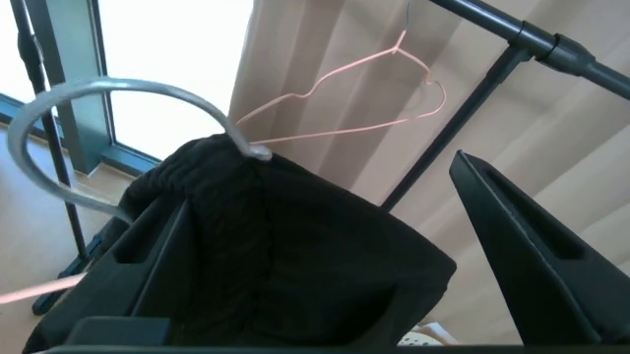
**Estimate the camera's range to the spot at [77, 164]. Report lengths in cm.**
130.3 cm, roughly.

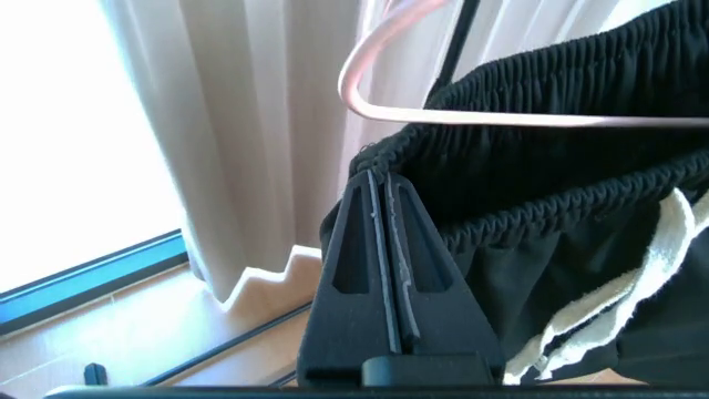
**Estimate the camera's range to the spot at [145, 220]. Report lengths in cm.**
110.2 cm, roughly.

